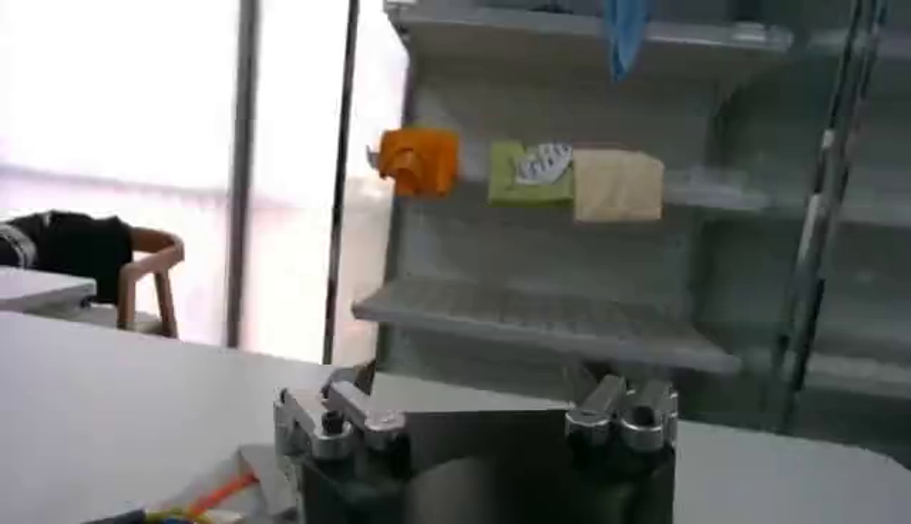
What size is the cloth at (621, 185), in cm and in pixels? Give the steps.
Actual size ~ 18.8 cm
Endpoints: (575, 185), (662, 185)
Size in the image = 662 - 575 = 87 px
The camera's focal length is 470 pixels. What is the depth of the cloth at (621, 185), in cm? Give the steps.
Distance from the camera = focal length * actual size / size in the image = 470 * 18.8 / 87 = 101.6 cm
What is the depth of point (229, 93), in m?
1.795
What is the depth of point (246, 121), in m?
1.777
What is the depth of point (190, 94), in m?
1.823
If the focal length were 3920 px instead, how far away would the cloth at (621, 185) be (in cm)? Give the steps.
Distance from the camera = focal length * actual size / size in the image = 3920 * 18.8 / 87 = 847.1 cm
